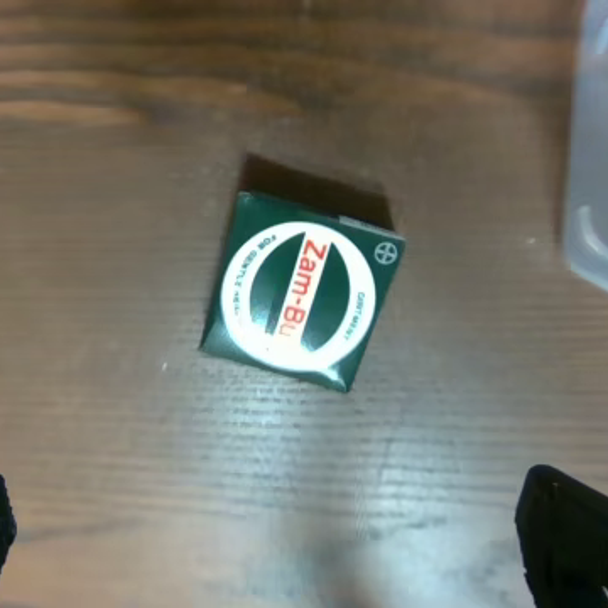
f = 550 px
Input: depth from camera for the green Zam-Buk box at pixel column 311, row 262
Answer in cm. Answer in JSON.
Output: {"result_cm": 19.5}
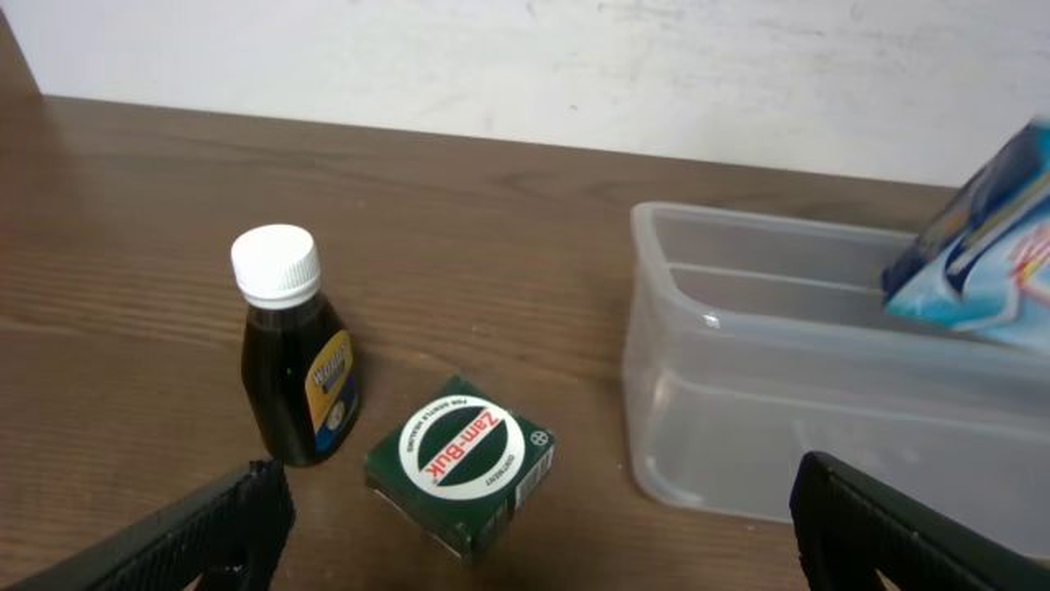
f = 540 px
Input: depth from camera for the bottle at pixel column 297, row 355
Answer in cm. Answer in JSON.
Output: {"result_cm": 21.5}
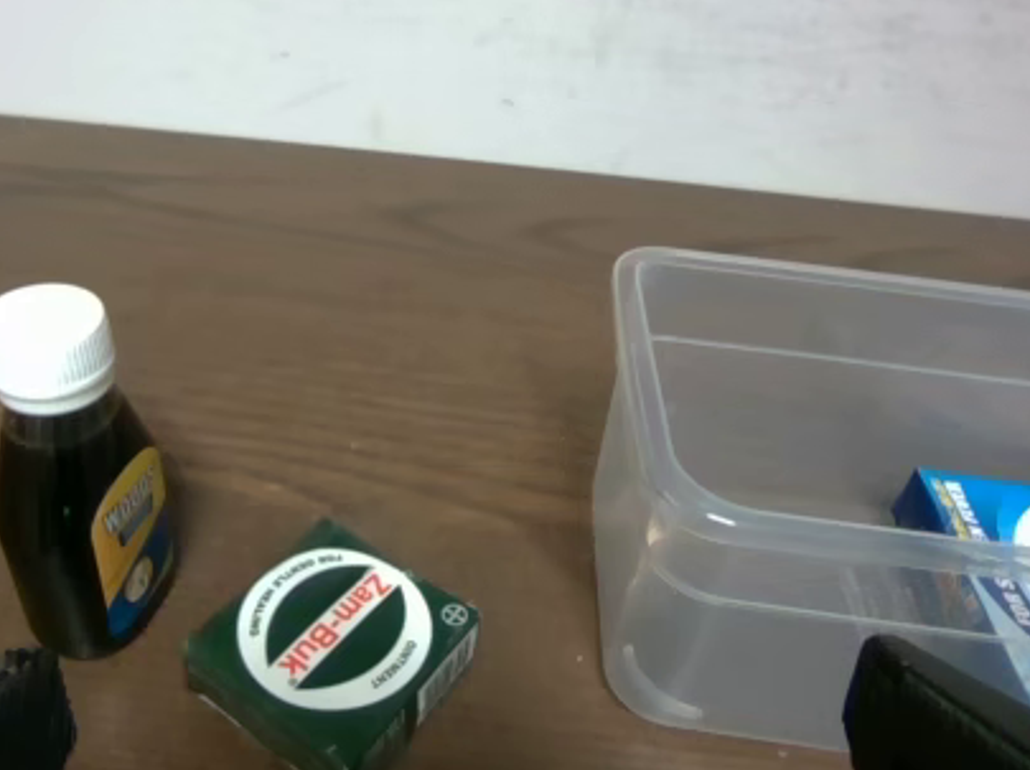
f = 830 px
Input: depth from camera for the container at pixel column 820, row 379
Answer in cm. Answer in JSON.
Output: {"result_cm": 31.2}
